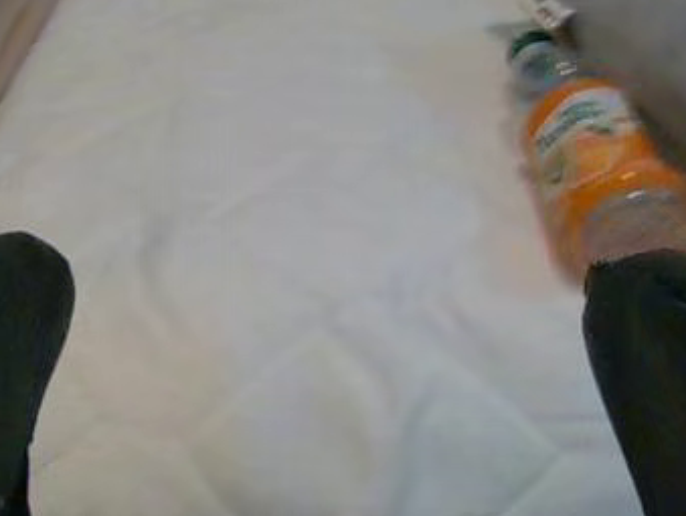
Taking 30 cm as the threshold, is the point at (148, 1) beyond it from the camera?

yes

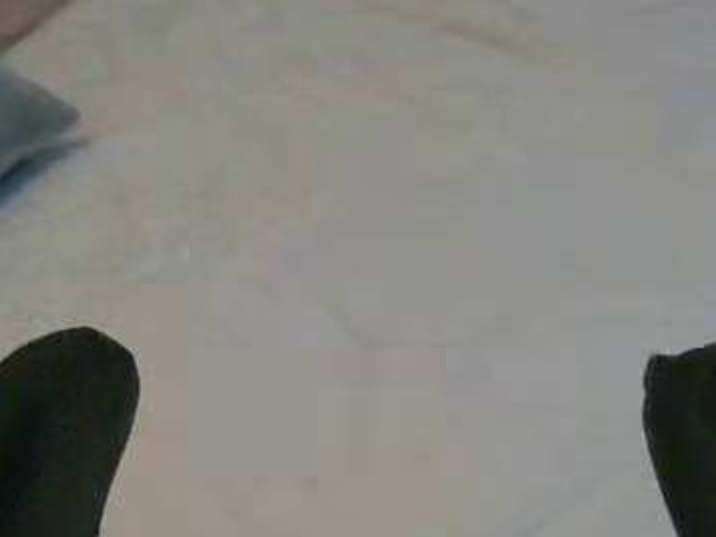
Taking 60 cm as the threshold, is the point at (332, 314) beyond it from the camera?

no

